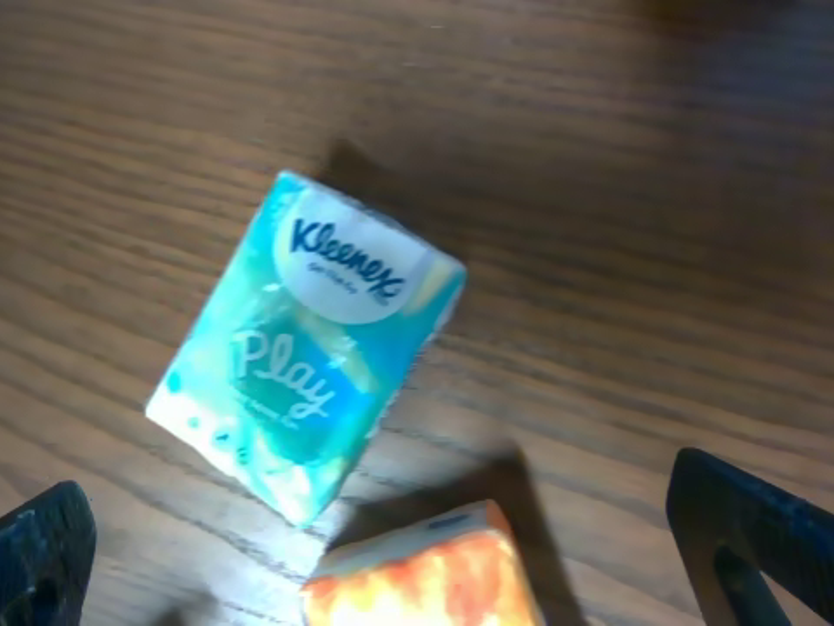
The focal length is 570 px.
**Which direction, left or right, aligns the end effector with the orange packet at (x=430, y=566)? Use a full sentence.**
Measured against the claw, the orange packet at (x=430, y=566) lies right.

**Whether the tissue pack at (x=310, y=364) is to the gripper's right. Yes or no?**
no

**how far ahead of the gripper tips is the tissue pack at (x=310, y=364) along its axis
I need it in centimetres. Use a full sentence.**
Along the gripper's pointing direction, the tissue pack at (x=310, y=364) lies ahead of the fingertips by 4.3 centimetres.

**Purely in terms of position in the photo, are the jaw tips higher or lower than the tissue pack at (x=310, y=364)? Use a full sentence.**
The jaw tips are lower in the photo.

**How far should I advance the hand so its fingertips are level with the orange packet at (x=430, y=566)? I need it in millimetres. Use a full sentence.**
The forward offset of the orange packet at (x=430, y=566) from the gripper's fingertips along the tool axis is 21 millimetres.

